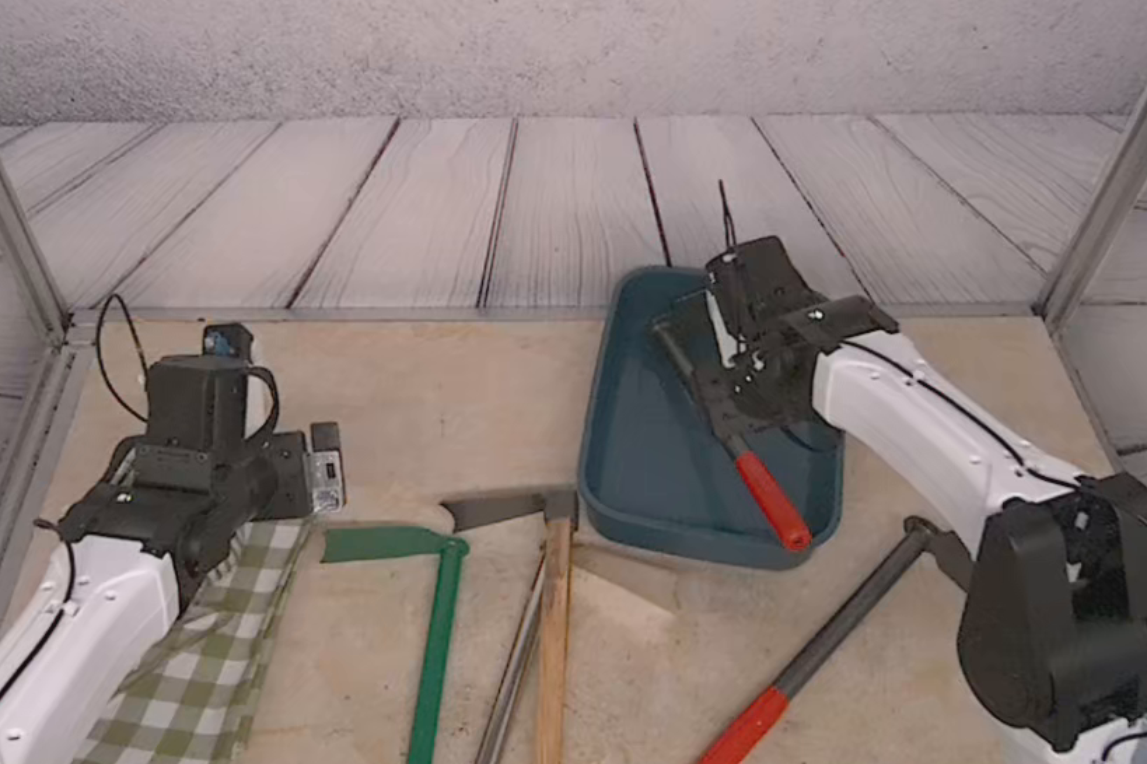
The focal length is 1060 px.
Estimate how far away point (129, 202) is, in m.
1.158
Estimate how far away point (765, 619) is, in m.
0.984
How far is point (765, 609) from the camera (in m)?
0.986
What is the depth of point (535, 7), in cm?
99.1
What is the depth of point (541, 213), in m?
1.166
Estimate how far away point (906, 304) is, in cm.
127.3
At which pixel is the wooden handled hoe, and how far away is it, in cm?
(482, 504), 103.9 cm
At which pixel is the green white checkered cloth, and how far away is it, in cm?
(184, 728), 90.7 cm
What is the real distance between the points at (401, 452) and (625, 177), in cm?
38.0
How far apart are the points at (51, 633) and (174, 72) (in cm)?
68.1
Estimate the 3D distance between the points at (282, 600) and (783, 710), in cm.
45.6
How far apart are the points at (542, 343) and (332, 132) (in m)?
0.331
